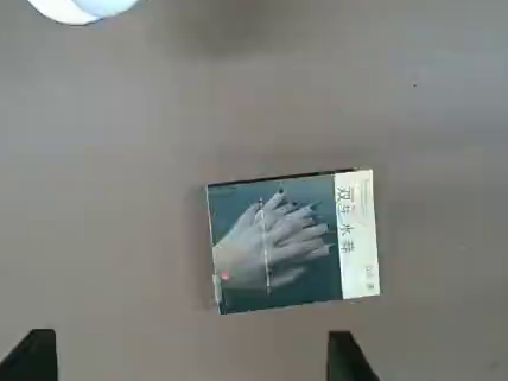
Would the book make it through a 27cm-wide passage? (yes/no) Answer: Yes
